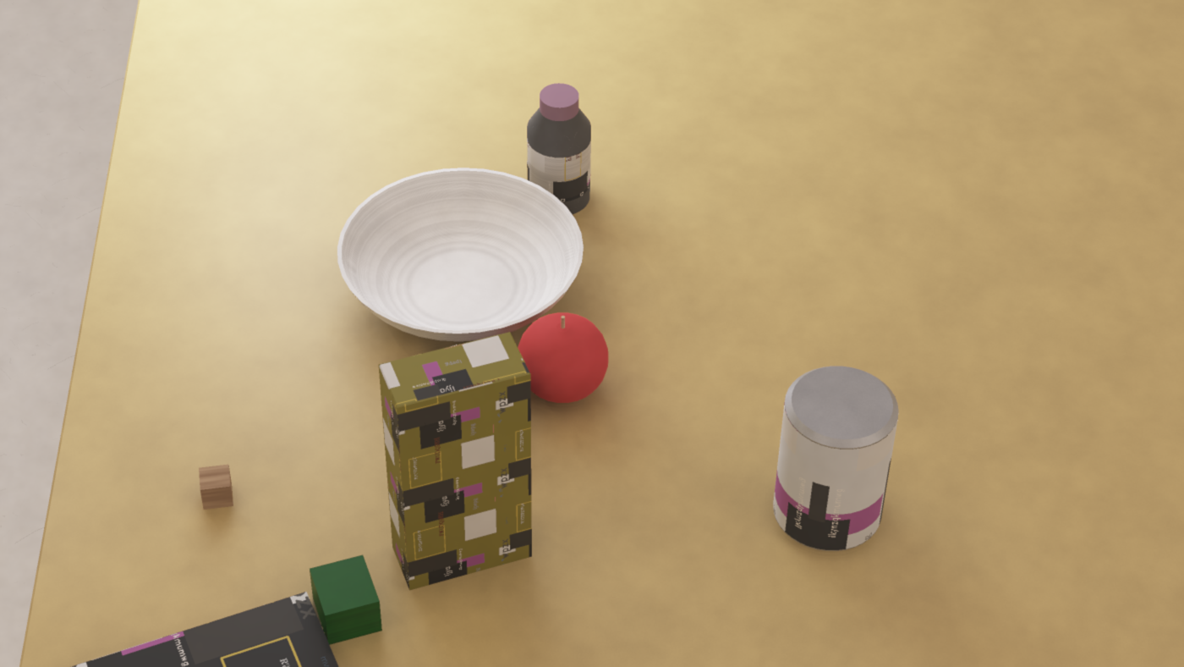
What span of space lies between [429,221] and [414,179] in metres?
0.034

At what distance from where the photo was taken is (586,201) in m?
1.707

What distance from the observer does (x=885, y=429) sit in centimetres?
139.4

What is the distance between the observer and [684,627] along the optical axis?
1414 millimetres

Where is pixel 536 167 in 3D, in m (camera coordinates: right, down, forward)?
(-0.043, -0.128, 1.674)

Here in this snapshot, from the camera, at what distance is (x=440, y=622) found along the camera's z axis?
1.414 meters

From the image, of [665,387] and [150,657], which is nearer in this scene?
[150,657]

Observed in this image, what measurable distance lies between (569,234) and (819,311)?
0.196 m

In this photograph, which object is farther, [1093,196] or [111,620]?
[1093,196]

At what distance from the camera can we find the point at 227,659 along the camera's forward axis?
1.377 meters

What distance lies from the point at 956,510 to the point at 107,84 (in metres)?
1.720

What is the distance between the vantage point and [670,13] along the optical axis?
1.893m

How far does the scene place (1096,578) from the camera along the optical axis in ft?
4.754

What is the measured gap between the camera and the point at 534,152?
1667 millimetres

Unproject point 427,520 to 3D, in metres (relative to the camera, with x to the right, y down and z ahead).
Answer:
(-0.105, 0.119, 1.390)

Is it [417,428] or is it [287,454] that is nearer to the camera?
[417,428]

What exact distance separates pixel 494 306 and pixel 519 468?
0.844 feet
